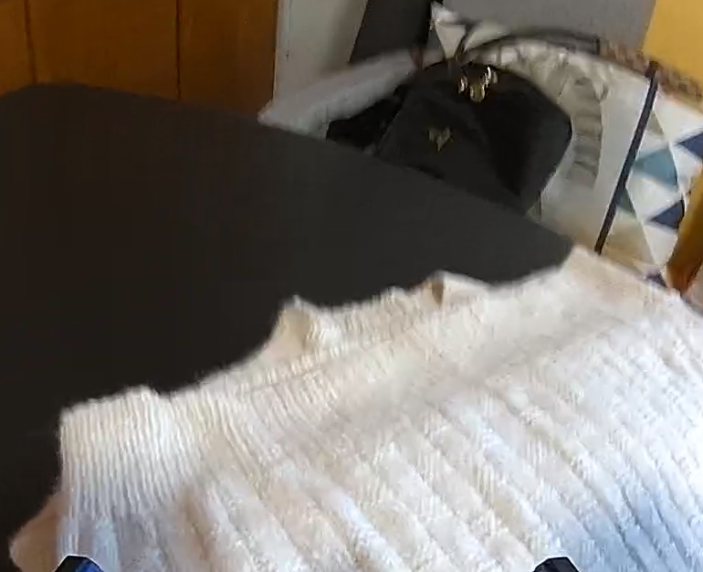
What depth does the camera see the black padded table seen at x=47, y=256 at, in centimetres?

Around 40.4 cm.

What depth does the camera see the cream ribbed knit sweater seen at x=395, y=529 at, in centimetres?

Around 21.4 cm.

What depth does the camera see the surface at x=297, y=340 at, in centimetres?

Around 32.5 cm.

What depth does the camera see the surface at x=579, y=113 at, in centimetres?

Around 78.6 cm.

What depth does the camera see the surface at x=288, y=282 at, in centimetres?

Around 39.6 cm.

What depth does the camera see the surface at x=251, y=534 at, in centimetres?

Around 20.5 cm.

